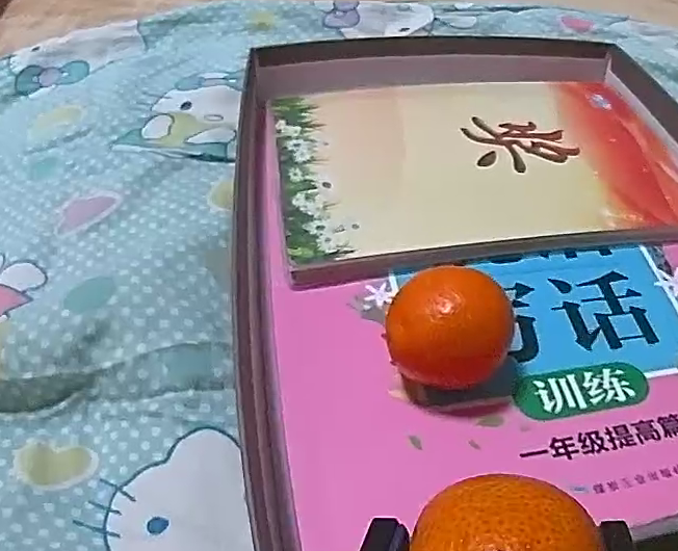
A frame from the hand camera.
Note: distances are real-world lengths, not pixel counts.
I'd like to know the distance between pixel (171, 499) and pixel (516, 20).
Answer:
approx. 40.8 centimeters
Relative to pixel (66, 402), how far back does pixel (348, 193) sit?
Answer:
approx. 5.9 centimeters
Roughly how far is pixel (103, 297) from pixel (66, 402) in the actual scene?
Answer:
approx. 4.0 centimeters
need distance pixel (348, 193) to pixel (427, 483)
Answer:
approx. 13.6 centimeters
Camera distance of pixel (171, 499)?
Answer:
approx. 19.1 centimeters
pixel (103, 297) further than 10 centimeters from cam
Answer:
yes
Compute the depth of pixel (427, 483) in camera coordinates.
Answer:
approx. 18.8 centimeters
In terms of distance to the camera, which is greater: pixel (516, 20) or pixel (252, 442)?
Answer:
pixel (516, 20)
